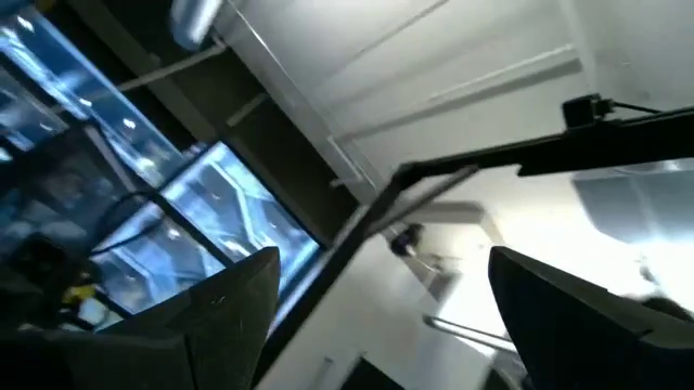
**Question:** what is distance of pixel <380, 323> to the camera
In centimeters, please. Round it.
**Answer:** 343cm

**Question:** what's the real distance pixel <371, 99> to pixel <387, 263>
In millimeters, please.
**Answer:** 1843mm

